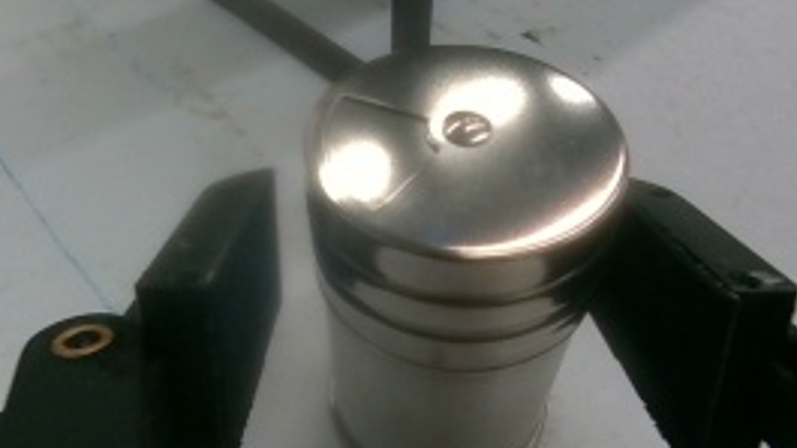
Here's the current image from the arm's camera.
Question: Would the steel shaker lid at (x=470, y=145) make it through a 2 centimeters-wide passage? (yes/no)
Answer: No.

